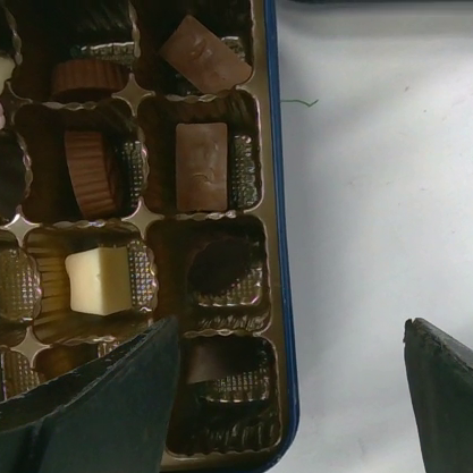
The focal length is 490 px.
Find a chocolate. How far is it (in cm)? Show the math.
Position in the image: (196, 52)
Opposite edges: (188, 79), (221, 42)
Apparent size = √((221 - 188)² + (79 - 42)²) = 50 px
Actual size ≈ 1.9 cm
Depth = focal length · actual size / apparent size = 490 · 1.9 / 50 = 18.6 cm
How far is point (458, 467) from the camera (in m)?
0.098
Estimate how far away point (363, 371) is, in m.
0.225
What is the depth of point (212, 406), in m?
0.201
